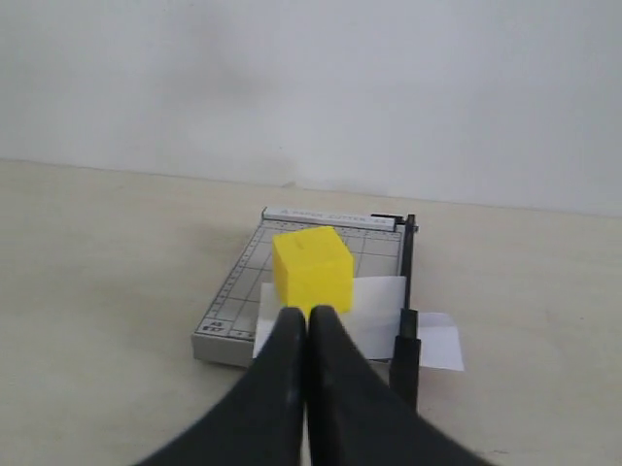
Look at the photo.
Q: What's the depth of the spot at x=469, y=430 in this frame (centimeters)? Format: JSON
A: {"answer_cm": 38.1}
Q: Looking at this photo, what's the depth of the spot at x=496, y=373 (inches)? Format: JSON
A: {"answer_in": 16.9}
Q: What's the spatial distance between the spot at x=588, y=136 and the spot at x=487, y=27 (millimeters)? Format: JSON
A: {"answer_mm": 190}
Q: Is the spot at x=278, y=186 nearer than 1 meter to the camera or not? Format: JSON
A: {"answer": true}
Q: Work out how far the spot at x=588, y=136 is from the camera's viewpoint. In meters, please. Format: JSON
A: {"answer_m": 0.608}
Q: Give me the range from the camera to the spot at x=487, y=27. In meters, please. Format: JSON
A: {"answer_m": 0.572}
